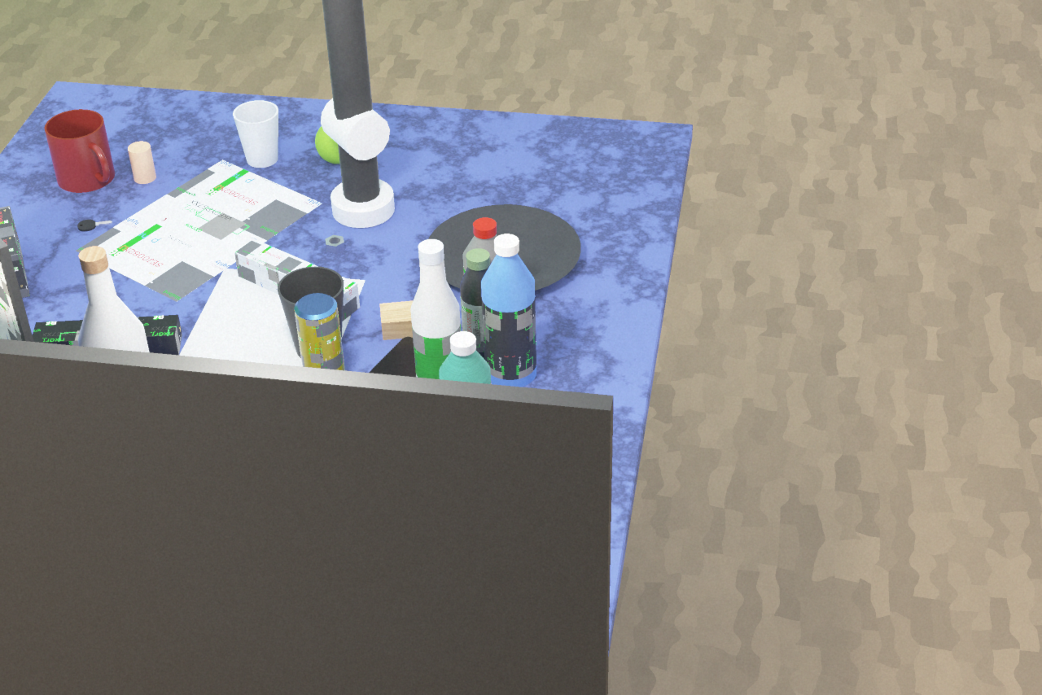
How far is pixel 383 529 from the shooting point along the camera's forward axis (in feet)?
4.99

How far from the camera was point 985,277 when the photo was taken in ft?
11.17

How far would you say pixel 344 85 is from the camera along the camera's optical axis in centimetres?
221.7

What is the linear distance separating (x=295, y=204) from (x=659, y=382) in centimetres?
101.6

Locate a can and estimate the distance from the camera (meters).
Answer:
(319, 332), 1.983 meters

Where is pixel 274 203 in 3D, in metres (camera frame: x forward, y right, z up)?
(2.404, -0.368, 0.215)

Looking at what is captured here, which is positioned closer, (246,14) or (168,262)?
(168,262)

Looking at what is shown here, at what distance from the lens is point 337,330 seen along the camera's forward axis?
6.567ft

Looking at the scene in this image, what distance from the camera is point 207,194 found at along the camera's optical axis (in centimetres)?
242.6

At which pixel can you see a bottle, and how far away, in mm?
(509, 316), 1986 mm

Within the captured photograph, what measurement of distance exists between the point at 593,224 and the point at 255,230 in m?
0.49

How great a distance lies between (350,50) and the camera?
2183 mm

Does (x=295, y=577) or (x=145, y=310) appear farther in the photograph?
(x=145, y=310)

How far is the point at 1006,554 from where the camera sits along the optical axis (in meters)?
2.78

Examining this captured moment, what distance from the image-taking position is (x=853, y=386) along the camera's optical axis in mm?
3141

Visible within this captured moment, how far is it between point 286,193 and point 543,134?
16.46 inches

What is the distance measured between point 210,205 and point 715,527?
1.07m

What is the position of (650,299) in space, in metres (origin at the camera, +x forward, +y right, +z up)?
(2.202, 0.177, 0.066)

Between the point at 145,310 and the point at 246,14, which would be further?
the point at 246,14
